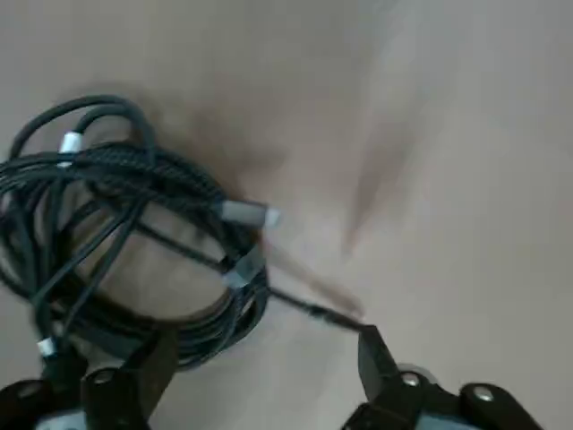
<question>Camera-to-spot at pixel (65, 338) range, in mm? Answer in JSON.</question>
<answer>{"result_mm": 194}</answer>
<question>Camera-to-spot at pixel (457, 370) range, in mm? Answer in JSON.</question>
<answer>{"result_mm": 213}</answer>
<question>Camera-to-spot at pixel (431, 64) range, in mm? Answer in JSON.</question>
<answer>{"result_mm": 166}</answer>
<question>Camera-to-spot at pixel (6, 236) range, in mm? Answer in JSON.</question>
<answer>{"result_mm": 186}</answer>
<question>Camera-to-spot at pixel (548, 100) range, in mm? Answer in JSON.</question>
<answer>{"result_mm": 168}</answer>
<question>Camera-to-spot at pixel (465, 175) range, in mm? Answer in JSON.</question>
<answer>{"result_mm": 180}</answer>
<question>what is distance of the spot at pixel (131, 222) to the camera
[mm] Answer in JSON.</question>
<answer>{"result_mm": 184}</answer>
